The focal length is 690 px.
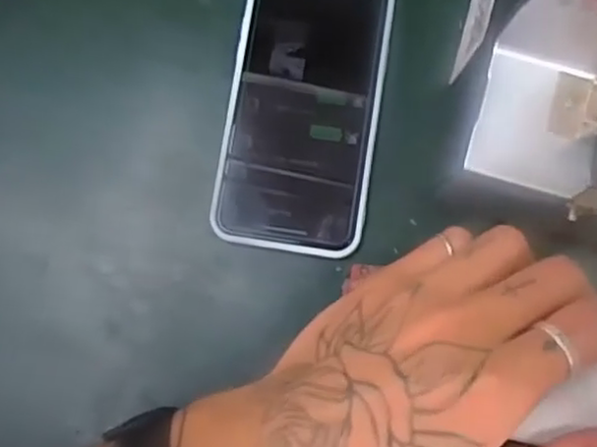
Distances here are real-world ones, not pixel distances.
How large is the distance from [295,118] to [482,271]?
12.7cm

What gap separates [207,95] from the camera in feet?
1.13

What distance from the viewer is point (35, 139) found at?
34.8cm

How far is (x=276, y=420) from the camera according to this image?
0.849ft

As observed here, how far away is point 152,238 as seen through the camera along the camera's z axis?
0.34 metres

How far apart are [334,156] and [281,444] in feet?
0.48

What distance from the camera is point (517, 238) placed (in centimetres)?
27.2

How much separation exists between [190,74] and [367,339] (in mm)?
167

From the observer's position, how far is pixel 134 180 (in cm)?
34.5

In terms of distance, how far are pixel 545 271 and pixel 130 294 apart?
0.635ft

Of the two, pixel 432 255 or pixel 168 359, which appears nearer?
pixel 432 255

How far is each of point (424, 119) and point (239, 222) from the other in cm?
10.9

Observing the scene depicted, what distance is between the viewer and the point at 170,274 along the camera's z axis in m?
0.34

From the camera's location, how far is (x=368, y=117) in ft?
1.12

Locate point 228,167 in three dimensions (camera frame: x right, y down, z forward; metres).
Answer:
(-0.034, -0.028, 0.339)

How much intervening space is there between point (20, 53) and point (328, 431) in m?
0.24

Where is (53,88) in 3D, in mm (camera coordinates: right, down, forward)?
(-122, -68, 347)

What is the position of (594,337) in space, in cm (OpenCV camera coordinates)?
(10.5, 4.0, 24.6)

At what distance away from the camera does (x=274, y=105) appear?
341 mm
